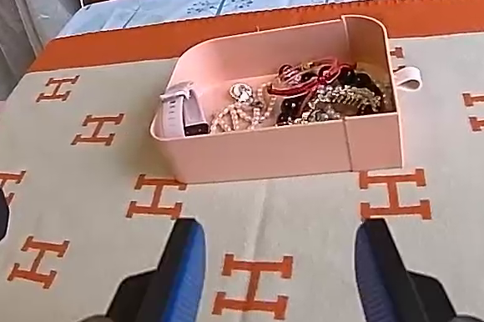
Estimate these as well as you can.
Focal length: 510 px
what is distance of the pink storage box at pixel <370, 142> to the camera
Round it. 33 centimeters.
